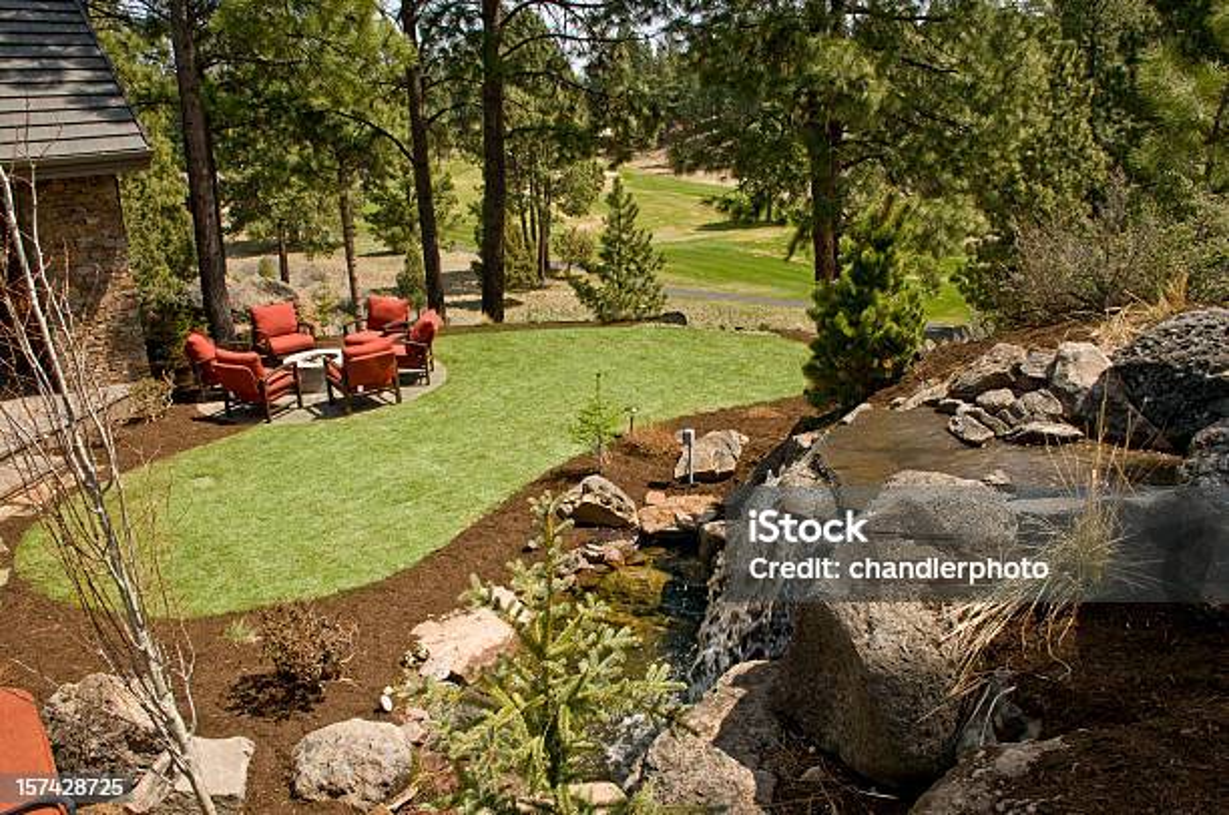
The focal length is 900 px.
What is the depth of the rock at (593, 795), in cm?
522.3
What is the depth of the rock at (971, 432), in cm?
714.8
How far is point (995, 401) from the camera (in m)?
7.490
